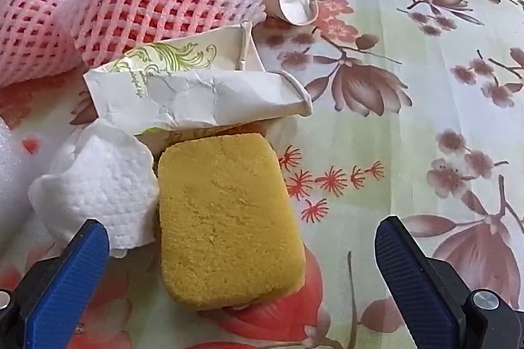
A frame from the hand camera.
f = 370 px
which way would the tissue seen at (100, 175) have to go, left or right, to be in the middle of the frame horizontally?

right

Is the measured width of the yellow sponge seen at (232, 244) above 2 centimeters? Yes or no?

yes

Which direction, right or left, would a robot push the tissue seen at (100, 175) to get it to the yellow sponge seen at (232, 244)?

right

